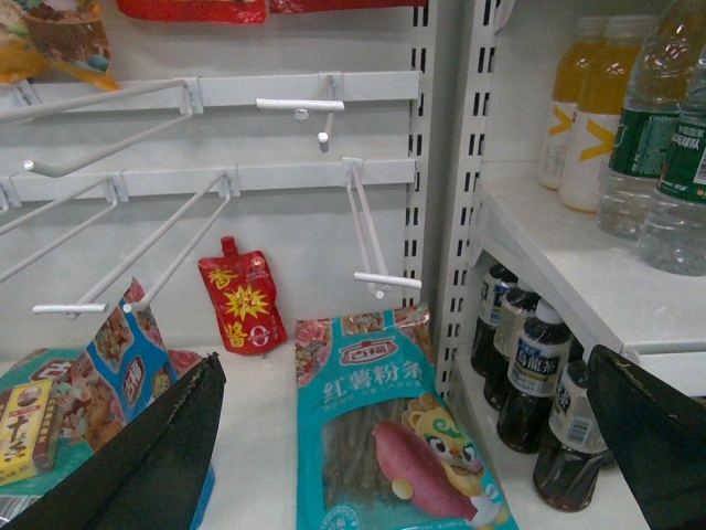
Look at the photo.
The spot at pixel <530, 141> is more remote from the camera than the teal snack bag at <386, 432> by 9.8 centimeters.
Between the teal snack bag at <386, 432> and the spot at pixel <302, 372>, the distance is 17.0 centimeters.
Between the spot at pixel <33, 24> and the spot at pixel <132, 468>, the distance is 49.3 centimeters.
